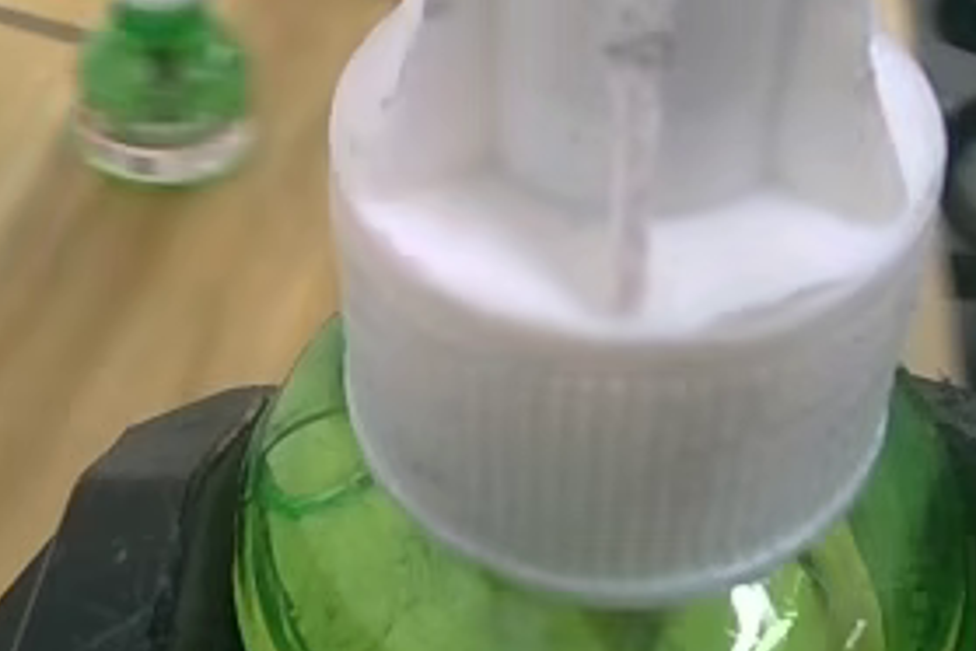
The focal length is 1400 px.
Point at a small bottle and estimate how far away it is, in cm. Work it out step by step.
Position in the image: (606, 554)
Edge pixels: (341, 279), (930, 235)
Apparent size = √((930 − 341)² + (279 − 235)²) = 591 px
True size ≈ 2.6 cm
Distance = focal length × true size / apparent size = 1400 × 2.6 / 591 = 6.2 cm
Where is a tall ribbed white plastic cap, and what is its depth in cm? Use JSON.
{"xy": [638, 155], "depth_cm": 5.6}
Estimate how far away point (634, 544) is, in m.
0.06
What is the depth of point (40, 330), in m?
0.32
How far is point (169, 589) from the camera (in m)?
0.07
